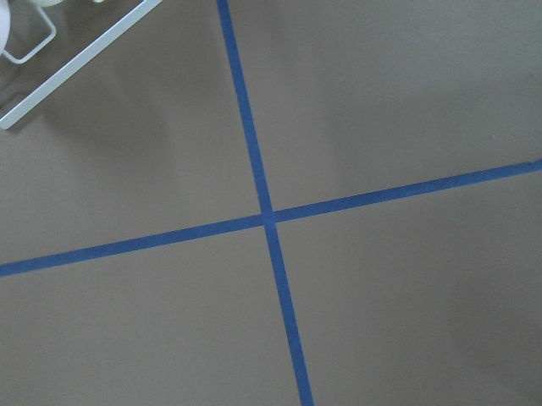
<question>I want to know how far pixel (8, 107) is from the camera.</question>
<answer>13 in</answer>
<question>How far into the scene is pixel (412, 328), counting from the camera?</question>
<answer>13 in</answer>
<question>What is the depth value of pixel (378, 64)?</question>
<answer>14 in</answer>
<question>How much distance separates the camera from pixel (429, 190)?</question>
<answer>13 in</answer>
<question>How far off is pixel (378, 64) from pixel (412, 328)?</question>
<answer>9 in</answer>
<question>Camera distance of pixel (2, 89)?</question>
<answer>13 in</answer>
<question>Straight-line distance, pixel (511, 357) to pixel (429, 190)?</question>
<answer>6 in</answer>
